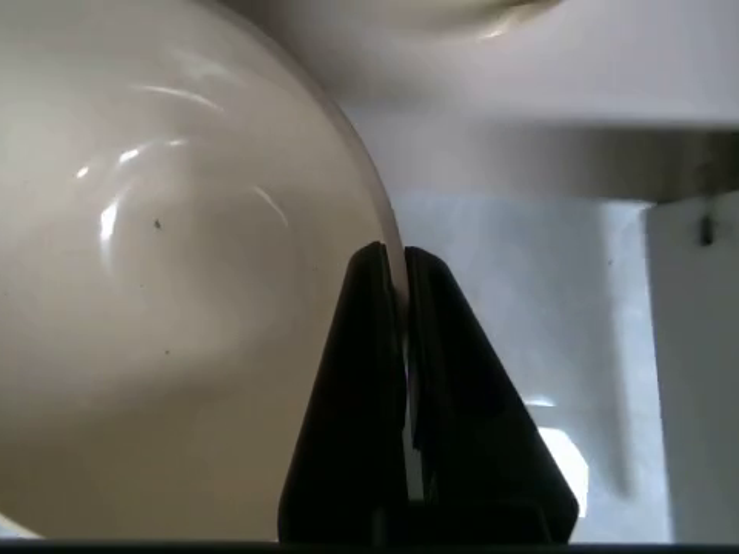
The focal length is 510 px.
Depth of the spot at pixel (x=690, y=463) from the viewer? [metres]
0.441 metres
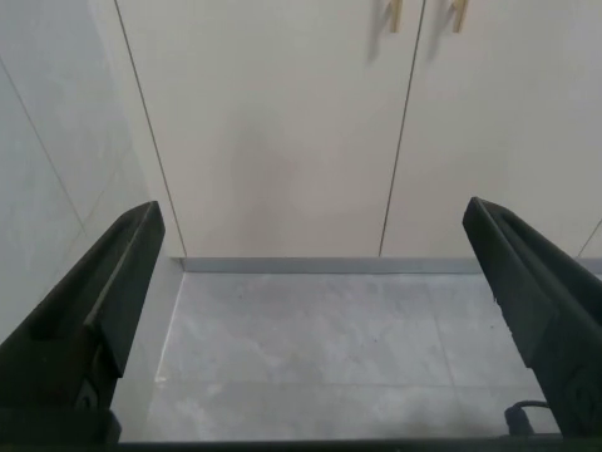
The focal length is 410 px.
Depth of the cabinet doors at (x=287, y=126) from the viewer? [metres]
0.649 metres
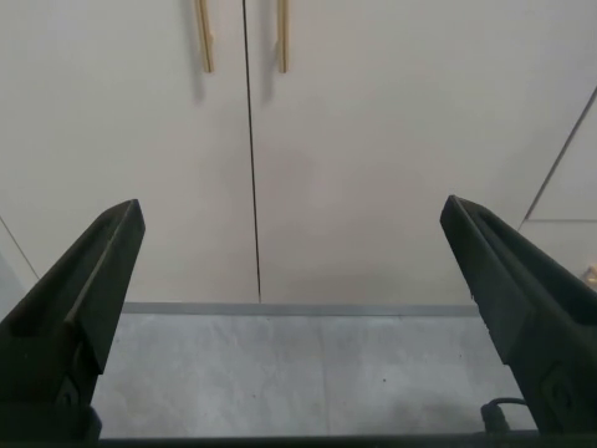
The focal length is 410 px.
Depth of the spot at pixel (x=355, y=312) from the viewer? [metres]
0.864 metres
